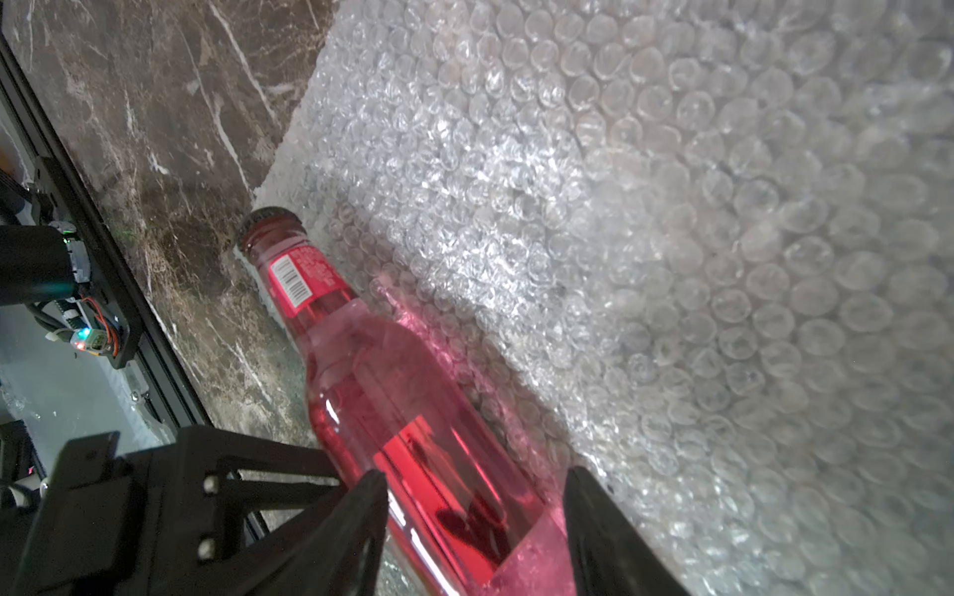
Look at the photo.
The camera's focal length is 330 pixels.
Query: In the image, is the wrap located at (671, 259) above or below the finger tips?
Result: In the image, the wrap located at (671, 259) is above the finger tips.
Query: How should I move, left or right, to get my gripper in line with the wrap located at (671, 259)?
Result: Looks like right.
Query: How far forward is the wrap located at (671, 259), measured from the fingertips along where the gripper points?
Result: That'd be 4.1 cm.
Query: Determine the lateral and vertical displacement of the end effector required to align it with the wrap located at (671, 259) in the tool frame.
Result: Move 6.3 cm right and 4.9 cm up.
